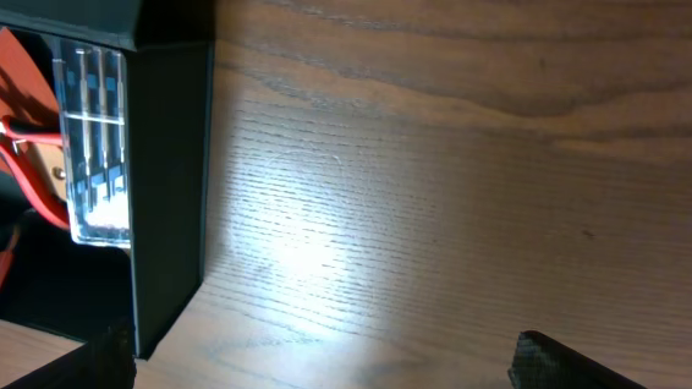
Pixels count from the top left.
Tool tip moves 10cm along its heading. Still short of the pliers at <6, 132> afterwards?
yep
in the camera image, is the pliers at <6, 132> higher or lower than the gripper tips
higher
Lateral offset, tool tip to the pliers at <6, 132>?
left: 7.6in
